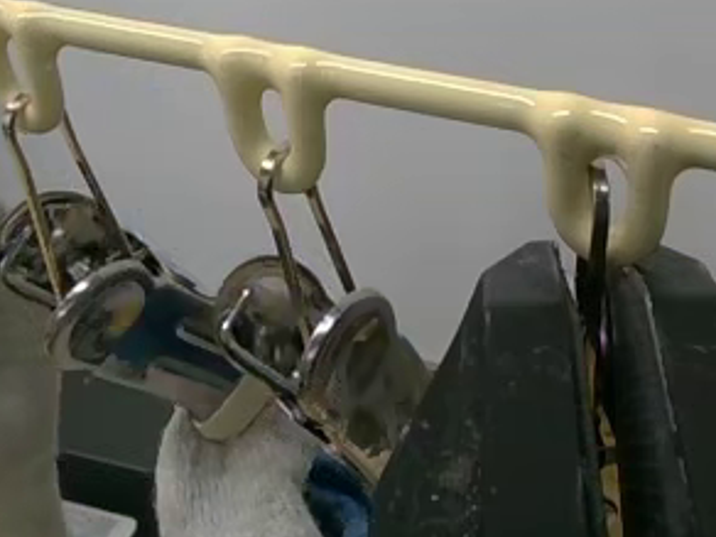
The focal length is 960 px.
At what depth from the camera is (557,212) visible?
0.096 meters

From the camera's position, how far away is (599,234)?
0.302 ft

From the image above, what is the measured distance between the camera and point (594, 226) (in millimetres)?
93

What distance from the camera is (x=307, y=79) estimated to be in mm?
107

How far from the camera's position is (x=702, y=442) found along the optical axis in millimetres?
66

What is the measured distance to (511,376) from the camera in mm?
74

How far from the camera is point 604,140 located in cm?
9.0
